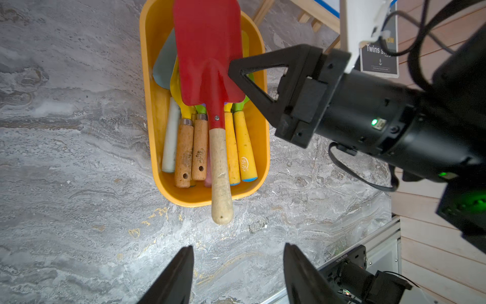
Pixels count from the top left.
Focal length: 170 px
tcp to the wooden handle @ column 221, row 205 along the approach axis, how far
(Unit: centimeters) approx. 6.1 cm
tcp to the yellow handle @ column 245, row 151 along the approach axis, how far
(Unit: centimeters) approx. 16.9 cm
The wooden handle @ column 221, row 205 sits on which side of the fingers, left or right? left
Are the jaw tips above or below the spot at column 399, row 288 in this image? above
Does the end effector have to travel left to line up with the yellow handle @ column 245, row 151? no
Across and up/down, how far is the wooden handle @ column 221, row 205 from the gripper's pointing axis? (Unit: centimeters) 1.6 cm to the left; 2.3 cm down
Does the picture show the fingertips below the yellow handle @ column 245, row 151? yes
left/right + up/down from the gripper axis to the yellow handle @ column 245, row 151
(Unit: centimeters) 1.1 cm to the right; 2.3 cm down
